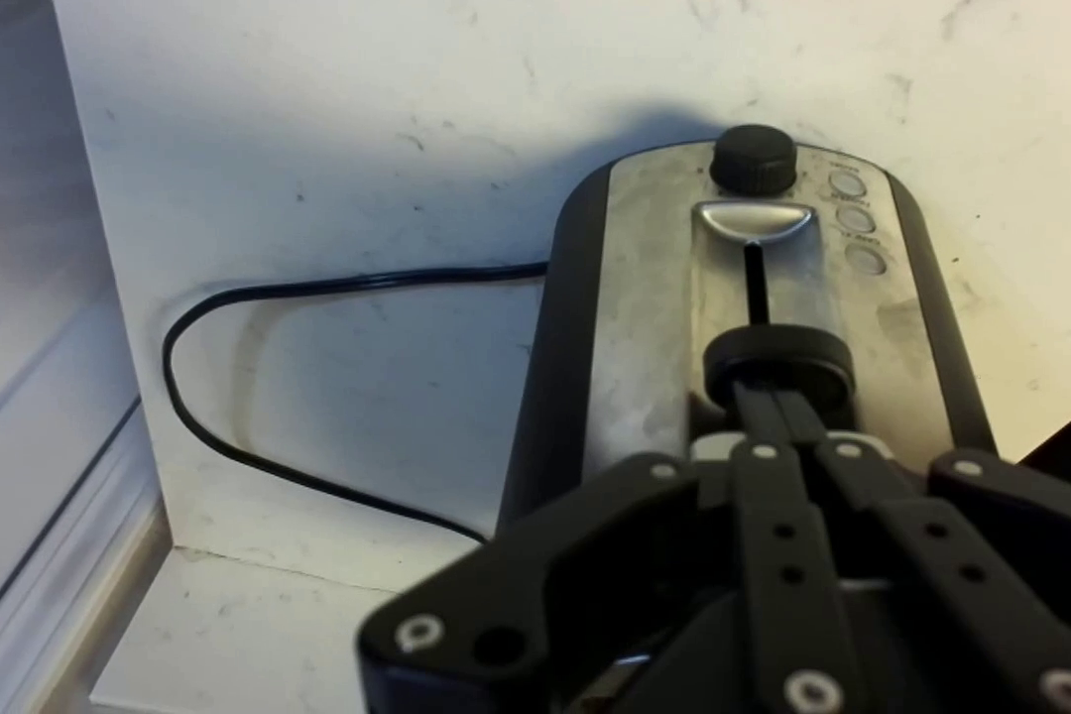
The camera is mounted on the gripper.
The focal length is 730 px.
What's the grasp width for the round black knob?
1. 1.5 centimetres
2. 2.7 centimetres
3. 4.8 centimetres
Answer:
2
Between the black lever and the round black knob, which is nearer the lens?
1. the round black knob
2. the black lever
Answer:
2
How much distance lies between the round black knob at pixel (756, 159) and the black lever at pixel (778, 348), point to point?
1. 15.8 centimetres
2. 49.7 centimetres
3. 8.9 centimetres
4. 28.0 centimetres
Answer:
3
